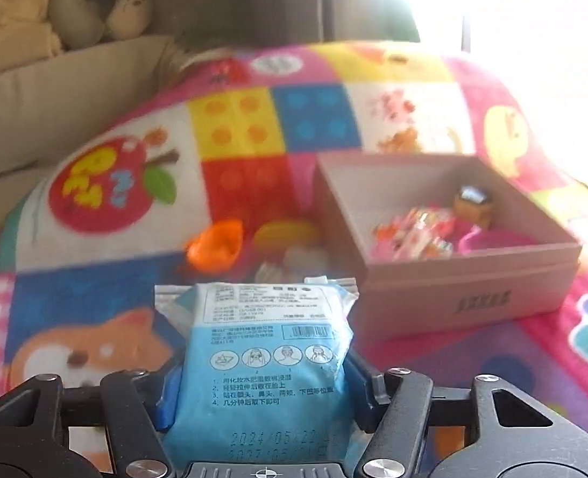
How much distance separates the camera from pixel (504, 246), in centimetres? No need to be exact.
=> roughly 34 cm
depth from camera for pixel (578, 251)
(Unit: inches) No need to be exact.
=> roughly 11 in
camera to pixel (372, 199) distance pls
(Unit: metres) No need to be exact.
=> roughly 0.43 m
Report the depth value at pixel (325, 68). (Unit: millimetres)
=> roughly 506 mm
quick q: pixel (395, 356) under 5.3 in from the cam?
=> no
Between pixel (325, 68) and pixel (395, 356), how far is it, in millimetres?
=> roughly 392 mm
